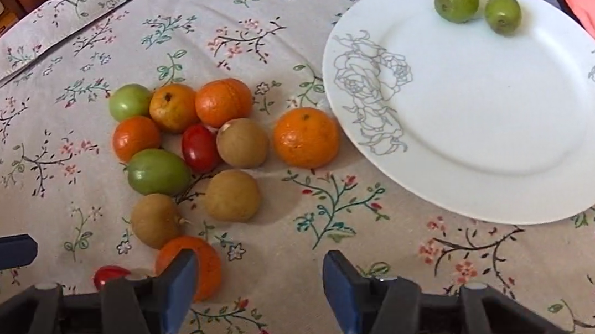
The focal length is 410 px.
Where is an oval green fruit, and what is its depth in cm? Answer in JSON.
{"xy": [154, 171], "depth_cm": 21.9}
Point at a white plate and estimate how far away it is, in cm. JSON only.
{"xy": [496, 128], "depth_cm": 20.8}
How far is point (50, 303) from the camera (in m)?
0.08
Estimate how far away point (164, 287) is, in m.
0.10
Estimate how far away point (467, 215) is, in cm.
17.4
